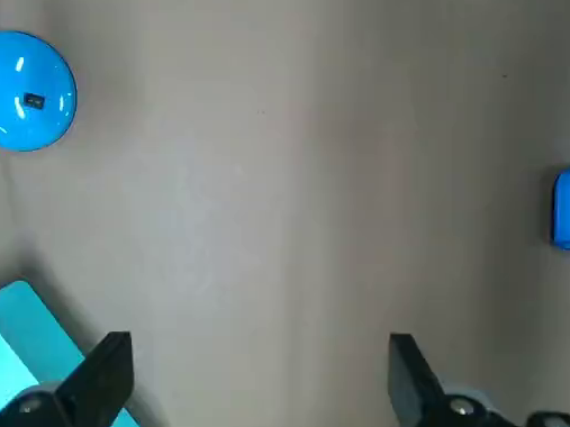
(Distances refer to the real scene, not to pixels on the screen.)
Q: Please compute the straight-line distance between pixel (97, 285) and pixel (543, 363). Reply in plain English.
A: As the crow flies, pixel (97, 285) to pixel (543, 363) is 0.633 meters.
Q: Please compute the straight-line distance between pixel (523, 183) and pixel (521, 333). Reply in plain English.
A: As the crow flies, pixel (523, 183) to pixel (521, 333) is 0.213 meters.
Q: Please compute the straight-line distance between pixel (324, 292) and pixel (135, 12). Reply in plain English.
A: As the crow flies, pixel (324, 292) to pixel (135, 12) is 0.425 meters.
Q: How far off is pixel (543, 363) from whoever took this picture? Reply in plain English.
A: Pixel (543, 363) lies at roughly 0.624 meters from the camera.
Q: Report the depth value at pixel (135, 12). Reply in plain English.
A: Pixel (135, 12) sits 0.509 meters from the camera.
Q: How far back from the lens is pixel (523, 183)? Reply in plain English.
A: In this image, the depth of pixel (523, 183) is roughly 0.565 meters.
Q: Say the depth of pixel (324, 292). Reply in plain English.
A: Relative to the camera, pixel (324, 292) sits at a depth of 0.594 meters.
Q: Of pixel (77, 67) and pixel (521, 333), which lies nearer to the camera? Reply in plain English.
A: Of pixel (77, 67) and pixel (521, 333), the lower depth value goes to pixel (77, 67).
